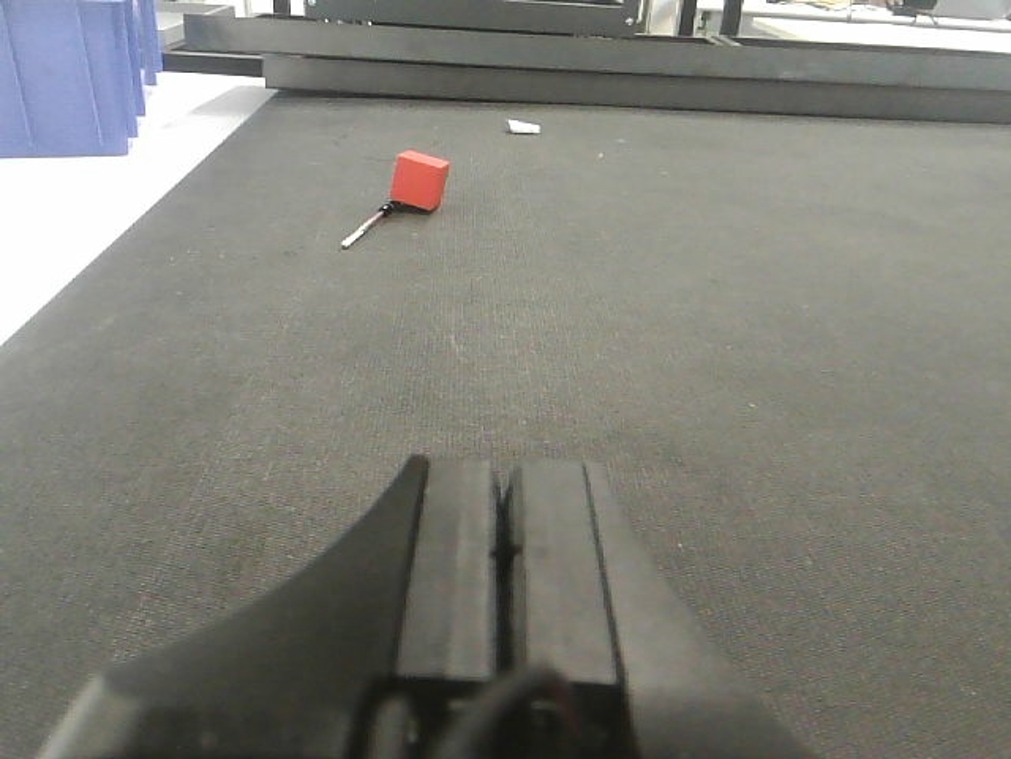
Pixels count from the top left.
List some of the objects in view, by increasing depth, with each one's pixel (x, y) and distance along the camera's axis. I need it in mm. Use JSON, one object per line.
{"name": "red cube", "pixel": [419, 179], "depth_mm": 613}
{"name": "blue plastic bin", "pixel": [73, 73], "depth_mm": 742}
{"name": "small white object", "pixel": [515, 127], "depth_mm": 875}

